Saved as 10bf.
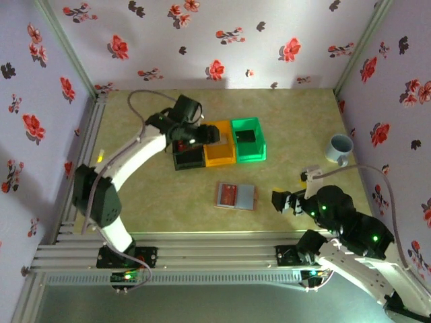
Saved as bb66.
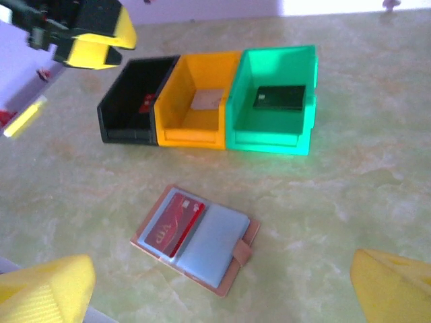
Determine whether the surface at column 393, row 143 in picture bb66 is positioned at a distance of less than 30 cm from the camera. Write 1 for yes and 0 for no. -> 0
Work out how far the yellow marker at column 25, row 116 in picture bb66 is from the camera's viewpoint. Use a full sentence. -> Measured from the camera, the yellow marker at column 25, row 116 in picture bb66 is 65.1 cm away.
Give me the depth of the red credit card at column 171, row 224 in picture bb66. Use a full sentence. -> The red credit card at column 171, row 224 in picture bb66 is at a depth of 37.1 cm.
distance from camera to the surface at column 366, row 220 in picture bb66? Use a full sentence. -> The range from the camera to the surface at column 366, row 220 in picture bb66 is 32.0 cm.
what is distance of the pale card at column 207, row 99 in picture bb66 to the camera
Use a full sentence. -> Along the camera's viewing axis, the pale card at column 207, row 99 in picture bb66 is 51.6 cm out.
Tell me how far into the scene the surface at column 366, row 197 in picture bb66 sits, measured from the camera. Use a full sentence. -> The surface at column 366, row 197 in picture bb66 appears at a camera distance of 33.7 cm.
